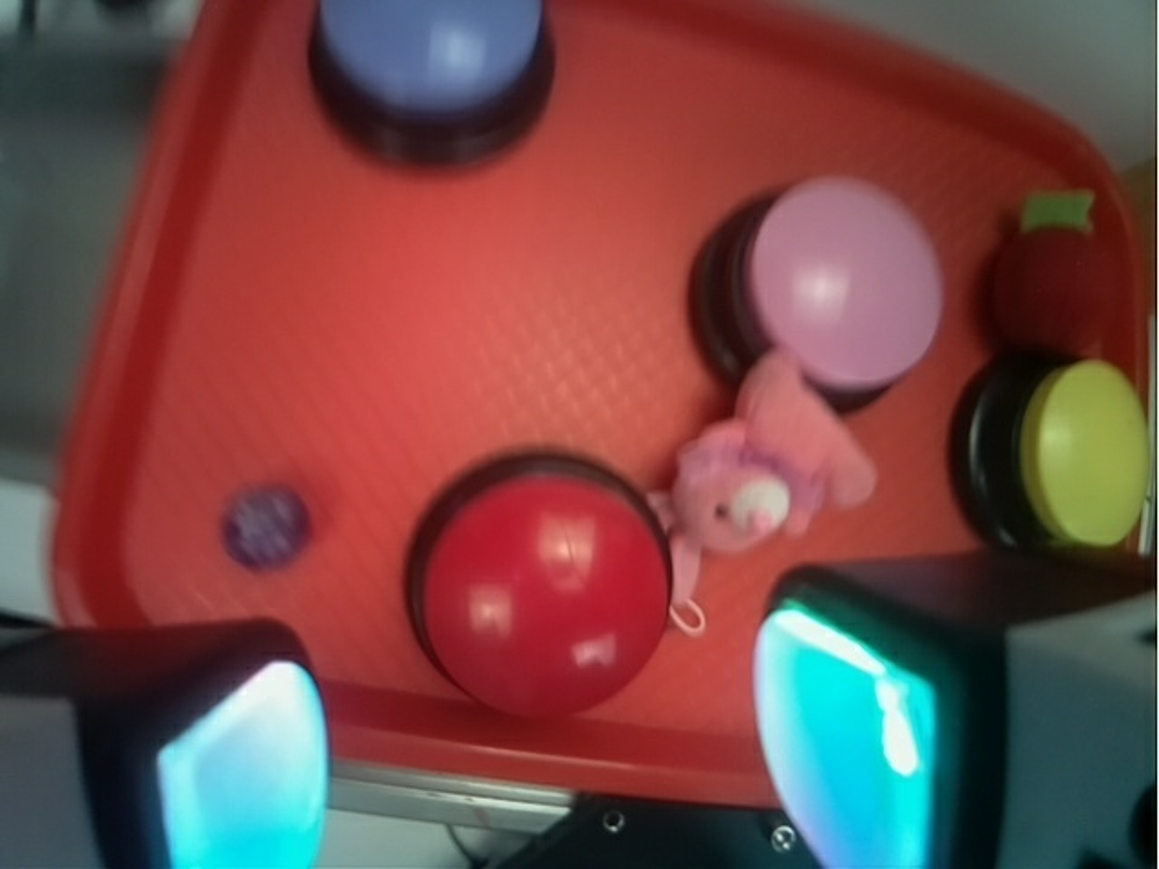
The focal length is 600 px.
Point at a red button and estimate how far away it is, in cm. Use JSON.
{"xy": [542, 589], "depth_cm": 15.9}
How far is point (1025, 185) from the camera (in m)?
0.24
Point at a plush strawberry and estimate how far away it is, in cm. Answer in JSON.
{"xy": [1053, 279], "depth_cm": 20.3}
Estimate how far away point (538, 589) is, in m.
0.16
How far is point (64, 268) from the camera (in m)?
0.19
